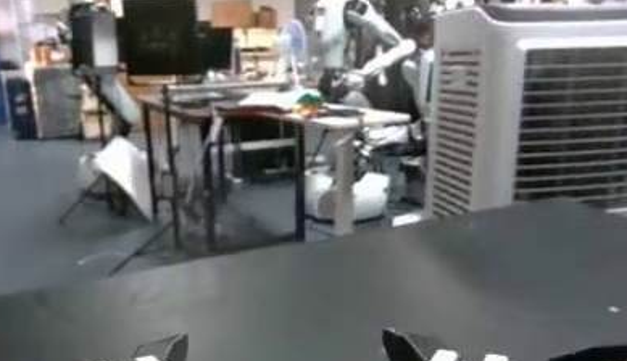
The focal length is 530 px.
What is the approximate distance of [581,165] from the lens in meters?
1.498

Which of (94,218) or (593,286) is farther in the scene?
(94,218)

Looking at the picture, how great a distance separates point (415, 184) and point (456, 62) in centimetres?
199.9

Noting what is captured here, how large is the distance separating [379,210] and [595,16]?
1847 mm

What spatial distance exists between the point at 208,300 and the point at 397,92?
268.6 centimetres

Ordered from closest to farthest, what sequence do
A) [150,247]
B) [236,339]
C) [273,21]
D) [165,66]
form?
[236,339]
[165,66]
[150,247]
[273,21]

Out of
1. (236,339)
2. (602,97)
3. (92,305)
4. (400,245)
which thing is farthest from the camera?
(602,97)

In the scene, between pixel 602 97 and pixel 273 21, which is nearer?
pixel 602 97

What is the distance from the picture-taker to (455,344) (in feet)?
1.660

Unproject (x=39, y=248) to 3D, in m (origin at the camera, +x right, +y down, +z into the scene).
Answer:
(-1.523, 0.378, 2.795)

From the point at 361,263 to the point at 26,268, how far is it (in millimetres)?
2444

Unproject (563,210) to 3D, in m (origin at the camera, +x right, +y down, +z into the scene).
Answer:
(0.408, 0.051, 0.906)

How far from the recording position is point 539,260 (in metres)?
0.704

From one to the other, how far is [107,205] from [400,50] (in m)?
2.163

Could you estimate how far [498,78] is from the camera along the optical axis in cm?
141.7

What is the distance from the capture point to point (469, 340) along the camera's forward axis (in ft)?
1.683

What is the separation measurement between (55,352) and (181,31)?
76.26 inches

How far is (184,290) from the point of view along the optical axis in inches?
23.37

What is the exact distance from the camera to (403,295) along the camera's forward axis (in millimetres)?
598

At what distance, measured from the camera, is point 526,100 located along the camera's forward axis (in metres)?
1.422

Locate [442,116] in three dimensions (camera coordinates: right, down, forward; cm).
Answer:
(39.4, -19.3, 170.2)

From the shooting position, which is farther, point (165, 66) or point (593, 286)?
point (165, 66)

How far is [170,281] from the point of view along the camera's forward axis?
61.5cm
